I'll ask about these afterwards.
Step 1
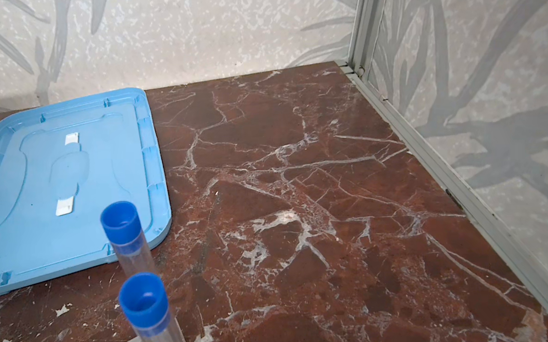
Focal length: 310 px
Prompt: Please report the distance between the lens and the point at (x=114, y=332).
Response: About 24.0 centimeters from the camera.

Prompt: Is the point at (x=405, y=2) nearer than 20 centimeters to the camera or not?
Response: No.

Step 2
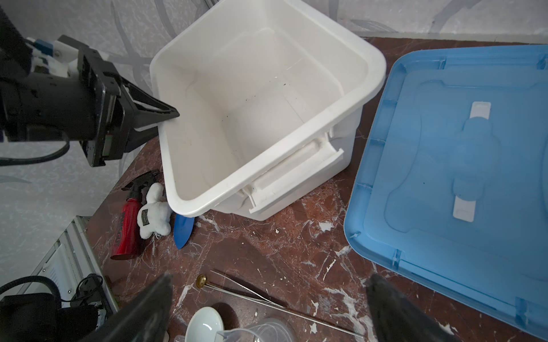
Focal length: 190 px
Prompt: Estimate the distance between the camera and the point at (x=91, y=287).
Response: Looks like 41.4 centimeters.

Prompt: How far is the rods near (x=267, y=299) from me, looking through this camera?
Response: 28.6 centimeters.

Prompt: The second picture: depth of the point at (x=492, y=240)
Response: Depth: 21.5 centimeters.

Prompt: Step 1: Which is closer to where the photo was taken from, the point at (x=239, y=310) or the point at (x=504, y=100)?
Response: Looks like the point at (x=239, y=310).

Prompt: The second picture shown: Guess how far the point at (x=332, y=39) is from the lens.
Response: It's roughly 20.6 centimeters from the lens.

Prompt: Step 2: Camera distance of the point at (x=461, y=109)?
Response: That's 27.8 centimeters.

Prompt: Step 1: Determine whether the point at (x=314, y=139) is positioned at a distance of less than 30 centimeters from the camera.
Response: No.

